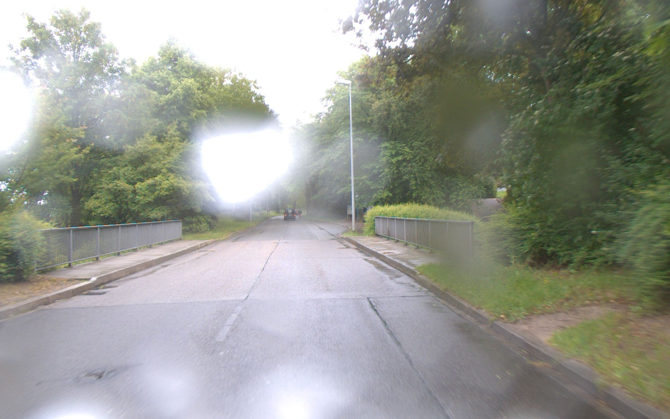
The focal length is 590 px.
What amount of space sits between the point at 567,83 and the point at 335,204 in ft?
220

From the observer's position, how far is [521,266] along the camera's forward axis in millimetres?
11683

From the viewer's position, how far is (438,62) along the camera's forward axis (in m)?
12.6

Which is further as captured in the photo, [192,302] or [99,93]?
[99,93]

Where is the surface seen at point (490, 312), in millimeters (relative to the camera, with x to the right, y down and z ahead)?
(2240, 1409, 8392)

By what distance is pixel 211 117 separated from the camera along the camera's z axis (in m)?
42.8

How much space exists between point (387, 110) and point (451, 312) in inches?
1162

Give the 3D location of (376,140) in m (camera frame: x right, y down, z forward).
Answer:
(2.75, -4.35, 38.79)

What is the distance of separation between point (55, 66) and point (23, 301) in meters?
25.8

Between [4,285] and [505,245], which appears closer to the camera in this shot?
[4,285]

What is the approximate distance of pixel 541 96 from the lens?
10305 mm

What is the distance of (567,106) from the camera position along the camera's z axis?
9638mm

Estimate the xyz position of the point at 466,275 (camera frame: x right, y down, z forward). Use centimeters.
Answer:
(240, 115, 1070)

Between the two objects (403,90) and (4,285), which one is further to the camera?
(403,90)

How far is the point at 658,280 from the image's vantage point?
645cm

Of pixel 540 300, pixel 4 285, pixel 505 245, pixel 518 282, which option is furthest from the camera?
pixel 505 245

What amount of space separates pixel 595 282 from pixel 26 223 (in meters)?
11.2

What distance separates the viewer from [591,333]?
6084 millimetres

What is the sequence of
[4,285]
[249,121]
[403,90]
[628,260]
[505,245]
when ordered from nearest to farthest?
[628,260] < [4,285] < [505,245] < [403,90] < [249,121]

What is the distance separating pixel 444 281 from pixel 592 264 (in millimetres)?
2709

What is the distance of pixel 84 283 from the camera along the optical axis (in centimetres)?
1296

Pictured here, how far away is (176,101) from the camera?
39.6 meters

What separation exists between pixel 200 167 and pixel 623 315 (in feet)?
97.3
